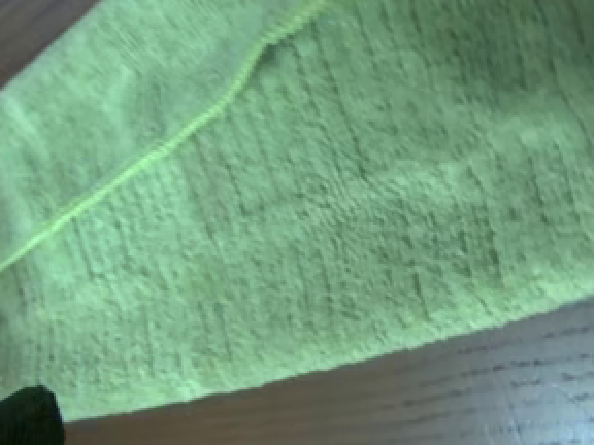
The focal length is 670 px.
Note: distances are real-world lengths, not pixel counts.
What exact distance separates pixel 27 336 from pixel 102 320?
52mm

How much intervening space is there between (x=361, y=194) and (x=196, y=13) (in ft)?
0.232

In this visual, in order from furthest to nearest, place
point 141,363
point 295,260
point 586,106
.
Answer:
point 141,363, point 295,260, point 586,106

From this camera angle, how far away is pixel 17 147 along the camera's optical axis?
25.5 cm

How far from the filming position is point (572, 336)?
0.157 m

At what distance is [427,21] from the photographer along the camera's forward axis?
15.3 cm

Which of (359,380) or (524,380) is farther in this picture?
(359,380)

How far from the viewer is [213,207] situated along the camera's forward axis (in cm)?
20.7

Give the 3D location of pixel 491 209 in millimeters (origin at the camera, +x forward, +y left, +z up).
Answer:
(148, -44, 3)

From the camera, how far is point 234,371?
0.209 meters

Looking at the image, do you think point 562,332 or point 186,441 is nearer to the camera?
point 562,332

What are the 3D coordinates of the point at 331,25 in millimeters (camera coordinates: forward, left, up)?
(170, -9, 51)

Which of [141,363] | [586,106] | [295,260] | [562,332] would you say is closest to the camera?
[586,106]

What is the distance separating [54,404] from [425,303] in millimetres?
90

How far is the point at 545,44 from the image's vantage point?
13.6cm

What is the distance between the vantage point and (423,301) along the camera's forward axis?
160mm

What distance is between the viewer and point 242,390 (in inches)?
9.02

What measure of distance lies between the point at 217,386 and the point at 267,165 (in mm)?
74

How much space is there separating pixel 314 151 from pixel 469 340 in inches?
2.55

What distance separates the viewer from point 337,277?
0.181m

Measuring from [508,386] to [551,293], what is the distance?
39 millimetres

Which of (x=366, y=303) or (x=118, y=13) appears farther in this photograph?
(x=118, y=13)

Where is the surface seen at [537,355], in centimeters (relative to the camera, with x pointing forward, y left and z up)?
(16.3, -6.0, -3.3)
